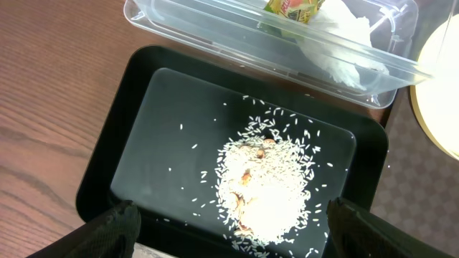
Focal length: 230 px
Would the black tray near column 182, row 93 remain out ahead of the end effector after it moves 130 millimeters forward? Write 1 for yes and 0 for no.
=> 1
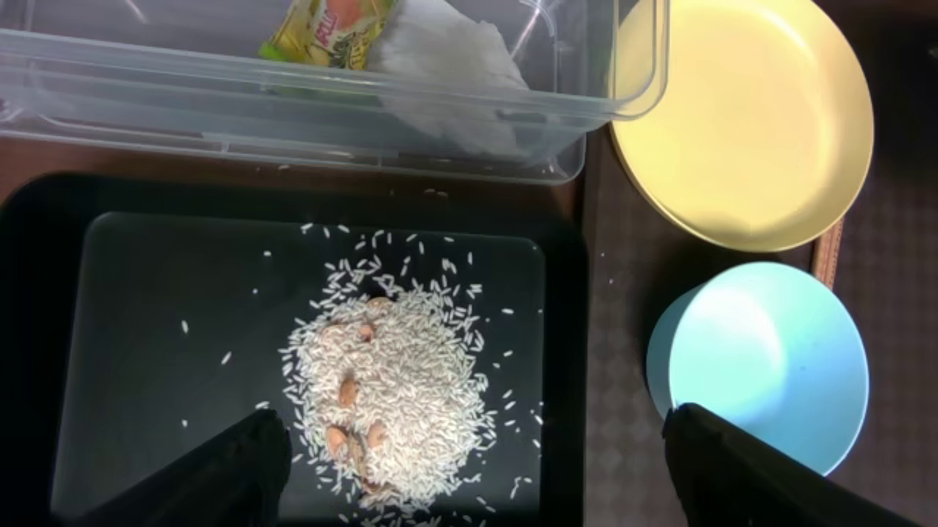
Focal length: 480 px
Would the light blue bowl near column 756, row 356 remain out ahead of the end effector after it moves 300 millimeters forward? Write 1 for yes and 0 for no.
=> 0
